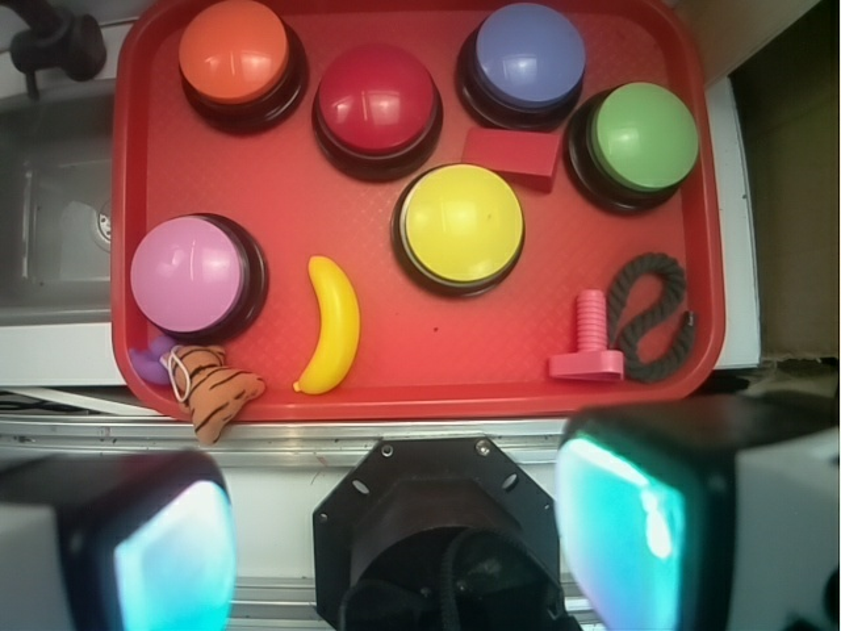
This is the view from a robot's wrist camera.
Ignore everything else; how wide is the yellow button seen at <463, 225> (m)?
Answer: 0.080 m
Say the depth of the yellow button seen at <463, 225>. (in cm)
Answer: 25.7 cm
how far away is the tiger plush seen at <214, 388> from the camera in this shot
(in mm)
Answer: 253 mm
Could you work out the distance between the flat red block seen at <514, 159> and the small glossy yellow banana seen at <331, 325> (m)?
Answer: 0.161 m
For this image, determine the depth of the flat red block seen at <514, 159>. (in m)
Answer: 0.283 m
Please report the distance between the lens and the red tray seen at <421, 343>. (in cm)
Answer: 29.0 cm
